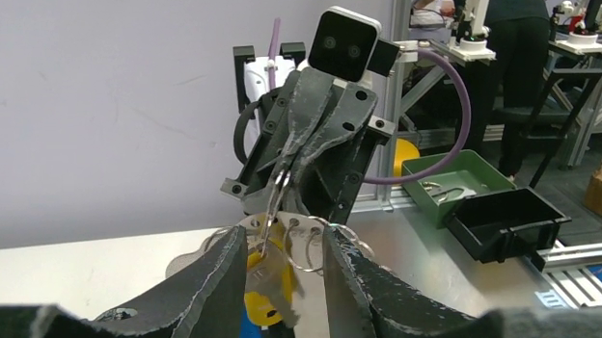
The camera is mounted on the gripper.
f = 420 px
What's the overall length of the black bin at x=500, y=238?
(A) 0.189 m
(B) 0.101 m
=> (A) 0.189 m
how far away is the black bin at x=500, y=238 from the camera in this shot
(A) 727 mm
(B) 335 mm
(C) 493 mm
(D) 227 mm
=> (A) 727 mm
